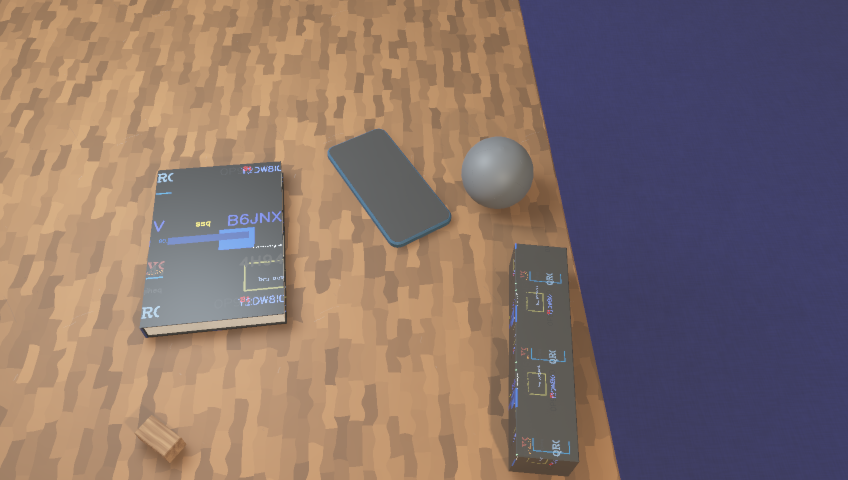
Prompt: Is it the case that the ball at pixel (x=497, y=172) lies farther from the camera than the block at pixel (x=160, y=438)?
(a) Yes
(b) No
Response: a

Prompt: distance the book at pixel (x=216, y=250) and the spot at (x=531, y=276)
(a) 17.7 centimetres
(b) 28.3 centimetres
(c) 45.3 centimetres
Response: b

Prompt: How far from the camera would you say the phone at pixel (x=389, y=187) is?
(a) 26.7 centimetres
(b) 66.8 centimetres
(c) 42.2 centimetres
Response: b

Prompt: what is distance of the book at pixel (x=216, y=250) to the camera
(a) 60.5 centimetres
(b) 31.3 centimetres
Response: a

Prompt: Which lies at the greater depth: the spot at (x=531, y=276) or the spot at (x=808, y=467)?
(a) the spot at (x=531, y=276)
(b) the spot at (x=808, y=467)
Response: b

